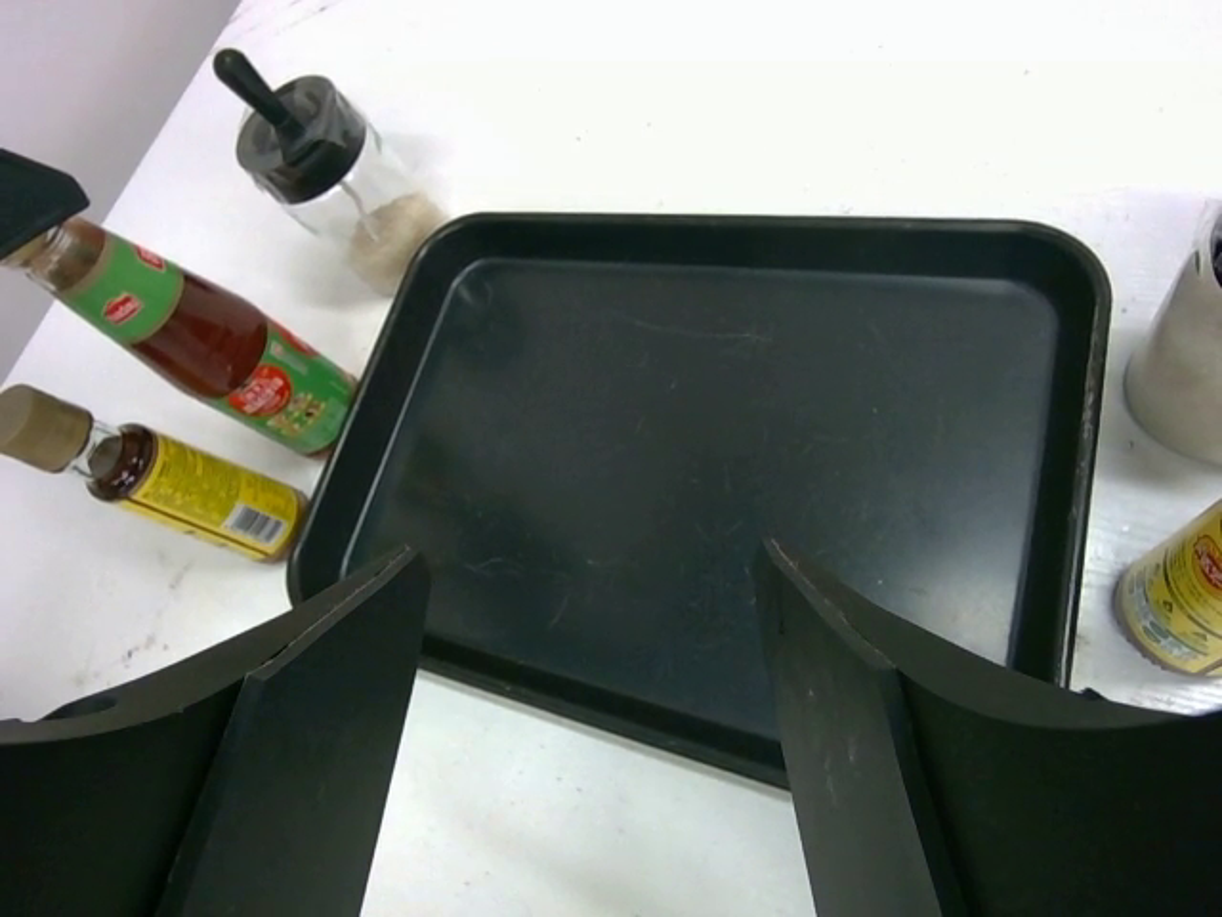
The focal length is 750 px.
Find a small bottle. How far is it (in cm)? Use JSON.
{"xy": [138, 469], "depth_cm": 31.8}
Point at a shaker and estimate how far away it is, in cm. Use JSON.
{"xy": [312, 151], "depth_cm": 36.0}
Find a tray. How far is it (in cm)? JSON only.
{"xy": [604, 402], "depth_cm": 37.3}
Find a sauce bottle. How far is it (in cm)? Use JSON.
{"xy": [193, 329], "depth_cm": 32.6}
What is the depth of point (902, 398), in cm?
32.1
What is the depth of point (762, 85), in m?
0.413
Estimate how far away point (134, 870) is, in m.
0.062
